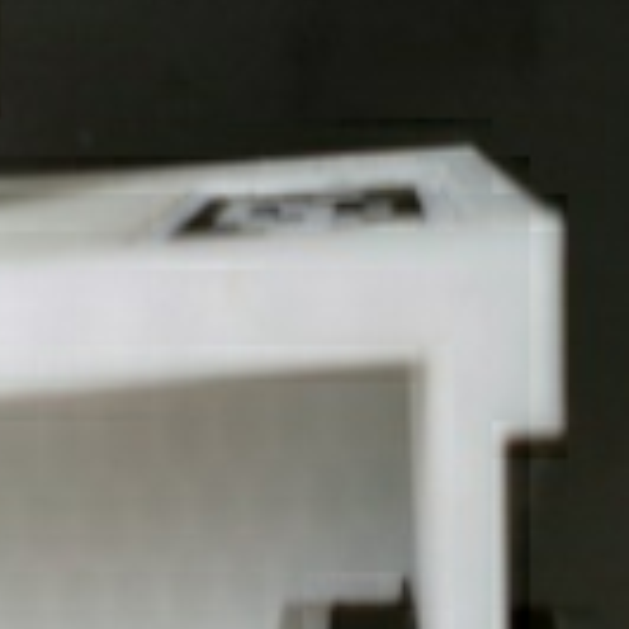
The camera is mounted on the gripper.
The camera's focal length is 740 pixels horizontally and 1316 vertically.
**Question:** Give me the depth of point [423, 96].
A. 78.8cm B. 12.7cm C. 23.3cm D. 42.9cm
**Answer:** B. 12.7cm

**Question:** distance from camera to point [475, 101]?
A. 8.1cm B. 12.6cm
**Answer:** B. 12.6cm

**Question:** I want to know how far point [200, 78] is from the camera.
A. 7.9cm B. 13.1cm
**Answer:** B. 13.1cm

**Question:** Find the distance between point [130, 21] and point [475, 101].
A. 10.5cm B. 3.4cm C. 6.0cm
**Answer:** C. 6.0cm

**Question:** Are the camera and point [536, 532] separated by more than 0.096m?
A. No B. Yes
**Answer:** B. Yes

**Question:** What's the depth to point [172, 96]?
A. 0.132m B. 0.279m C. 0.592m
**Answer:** A. 0.132m

